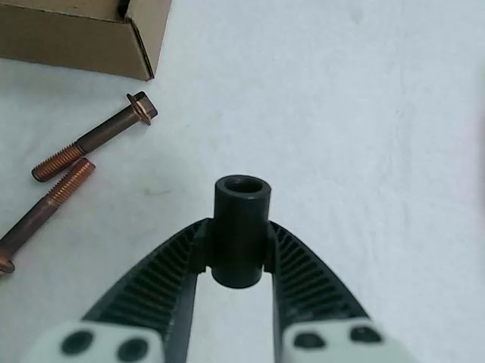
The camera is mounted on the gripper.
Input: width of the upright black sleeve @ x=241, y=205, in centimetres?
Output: Around 2.0 centimetres, I'd say.
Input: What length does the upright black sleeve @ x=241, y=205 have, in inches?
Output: It comes to about 1.7 inches.
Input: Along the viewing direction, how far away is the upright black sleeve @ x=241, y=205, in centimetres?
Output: Close to 11.6 centimetres.
